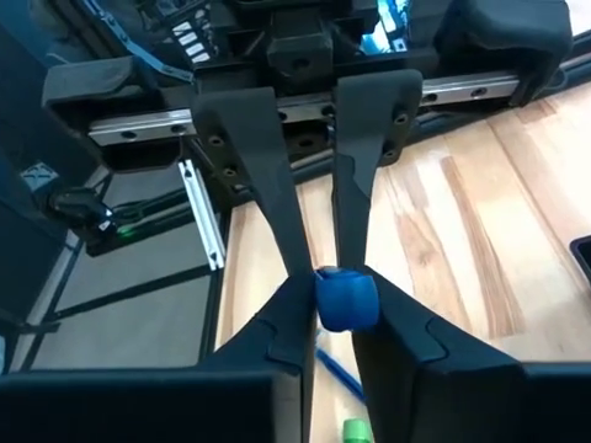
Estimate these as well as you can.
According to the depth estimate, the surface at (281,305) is 8.0 cm from the camera.
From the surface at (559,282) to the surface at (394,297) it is 33.7 cm.
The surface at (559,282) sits 34.4 cm from the camera.
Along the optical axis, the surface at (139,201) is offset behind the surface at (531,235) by 32.3 cm.
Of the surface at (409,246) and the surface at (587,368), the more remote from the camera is the surface at (409,246).
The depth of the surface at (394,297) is 8.3 cm.
